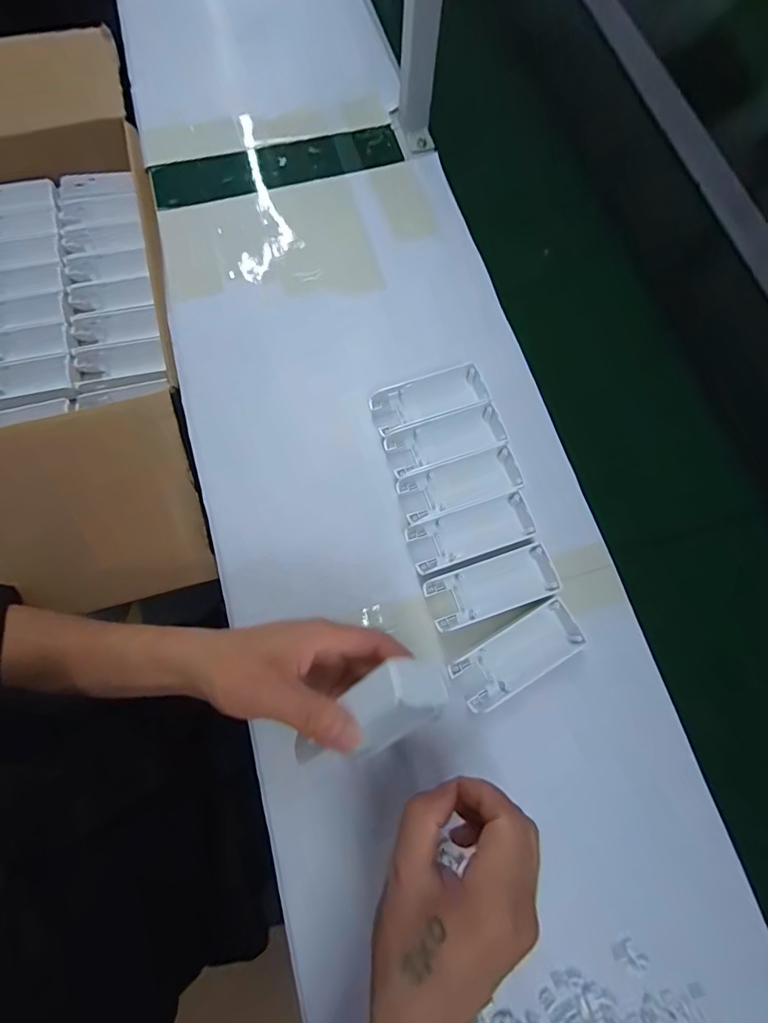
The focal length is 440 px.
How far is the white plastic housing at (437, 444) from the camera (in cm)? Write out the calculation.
Edges: (385, 455), (500, 420)
Real size ≈ 11.3 cm
Size in pixels = sqrt((500 - 385)^2 + (455 - 420)^2) = 120 px
Distance from the camera = focal length * real size / size in pixels = 440 * 11.3 / 120 = 41.4 cm
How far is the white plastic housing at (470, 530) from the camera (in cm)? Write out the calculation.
Edges: (409, 554), (530, 513)
Real size ≈ 11.2 cm
Size in pixels = sqrt((530 - 409)^2 + (554 - 513)^2) = 128 px
Distance from the camera = focal length * real size / size in pixels = 440 * 11.2 / 128 = 38.5 cm
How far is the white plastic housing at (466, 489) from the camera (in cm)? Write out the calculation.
Edges: (399, 504), (516, 465)
Real size ≈ 11.2 cm
Size in pixels = sqrt((516 - 399)^2 + (504 - 465)^2) = 123 px
Distance from the camera = focal length * real size / size in pixels = 440 * 11.2 / 123 = 40.1 cm
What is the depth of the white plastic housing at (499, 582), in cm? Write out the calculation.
Edges: (429, 610), (554, 566)
Real size ≈ 11.2 cm
Size in pixels = sqrt((554 - 429)^2 + (610 - 566)^2) = 133 px
Distance from the camera = focal length * real size / size in pixels = 440 * 11.2 / 133 = 37.1 cm
